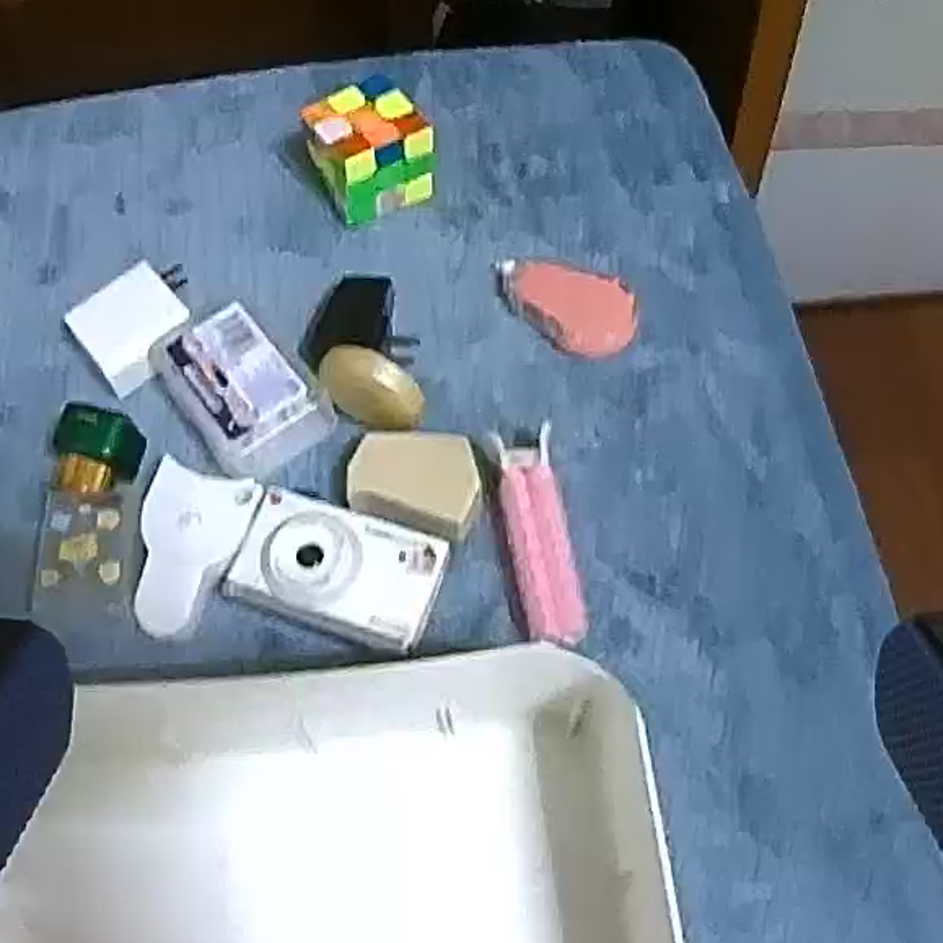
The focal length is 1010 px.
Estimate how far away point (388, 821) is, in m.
0.38
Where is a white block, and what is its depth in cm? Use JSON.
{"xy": [126, 331], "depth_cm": 49.0}
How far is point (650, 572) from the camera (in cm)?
44.0
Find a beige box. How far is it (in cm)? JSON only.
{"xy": [416, 476], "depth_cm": 44.8}
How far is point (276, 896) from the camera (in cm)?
35.8
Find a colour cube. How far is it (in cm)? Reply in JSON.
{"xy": [370, 149], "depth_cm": 52.5}
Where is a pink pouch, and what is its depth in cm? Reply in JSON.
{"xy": [577, 308], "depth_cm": 51.0}
